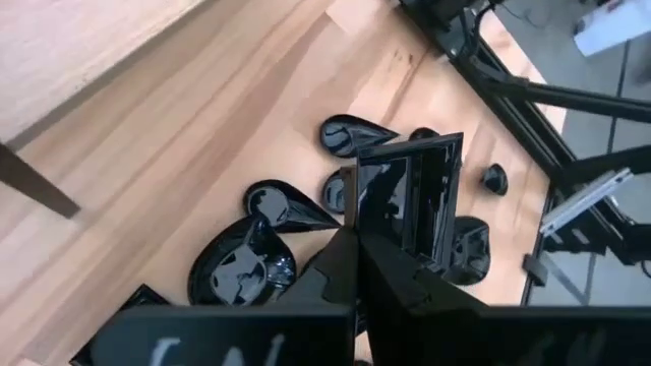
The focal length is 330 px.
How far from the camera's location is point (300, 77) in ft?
1.18

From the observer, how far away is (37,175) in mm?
235

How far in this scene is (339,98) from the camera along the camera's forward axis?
382mm

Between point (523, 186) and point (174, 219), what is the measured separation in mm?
521

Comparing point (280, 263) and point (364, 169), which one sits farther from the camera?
point (280, 263)

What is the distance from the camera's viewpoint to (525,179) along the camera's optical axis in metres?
0.54

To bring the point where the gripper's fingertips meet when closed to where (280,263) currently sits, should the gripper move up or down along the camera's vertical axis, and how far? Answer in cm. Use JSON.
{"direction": "down", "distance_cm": 4.9}

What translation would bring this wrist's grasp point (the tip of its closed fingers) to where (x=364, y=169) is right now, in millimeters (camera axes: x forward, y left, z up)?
(7, -3, 25)

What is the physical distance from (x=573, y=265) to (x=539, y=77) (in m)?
1.86

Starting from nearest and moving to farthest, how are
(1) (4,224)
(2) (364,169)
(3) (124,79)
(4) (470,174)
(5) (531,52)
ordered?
1. (2) (364,169)
2. (1) (4,224)
3. (3) (124,79)
4. (4) (470,174)
5. (5) (531,52)

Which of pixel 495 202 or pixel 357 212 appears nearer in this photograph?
pixel 357 212

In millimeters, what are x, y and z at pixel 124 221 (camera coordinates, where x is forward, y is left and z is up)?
(257, 160, -27)

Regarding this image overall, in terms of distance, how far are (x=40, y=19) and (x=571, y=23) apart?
3.75 metres

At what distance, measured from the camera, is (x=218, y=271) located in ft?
0.87

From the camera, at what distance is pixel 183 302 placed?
26.6cm

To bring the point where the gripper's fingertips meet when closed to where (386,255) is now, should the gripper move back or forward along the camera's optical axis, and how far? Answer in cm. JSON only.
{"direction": "back", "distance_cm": 2.8}

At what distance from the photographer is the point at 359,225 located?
116mm

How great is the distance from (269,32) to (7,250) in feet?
0.95

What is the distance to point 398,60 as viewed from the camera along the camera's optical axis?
0.44 m

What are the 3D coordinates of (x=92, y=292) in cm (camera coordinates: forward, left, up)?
(23.9, 17.3, -7.8)

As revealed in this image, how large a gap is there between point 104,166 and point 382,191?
239 mm

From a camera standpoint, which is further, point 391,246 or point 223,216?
point 223,216

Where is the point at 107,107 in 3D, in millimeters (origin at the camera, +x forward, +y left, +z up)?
(264, 179, 64)

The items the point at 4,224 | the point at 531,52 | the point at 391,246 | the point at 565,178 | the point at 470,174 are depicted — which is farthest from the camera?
the point at 531,52

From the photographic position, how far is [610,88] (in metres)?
2.97

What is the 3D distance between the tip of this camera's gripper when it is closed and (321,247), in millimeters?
233

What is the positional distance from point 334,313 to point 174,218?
0.890ft
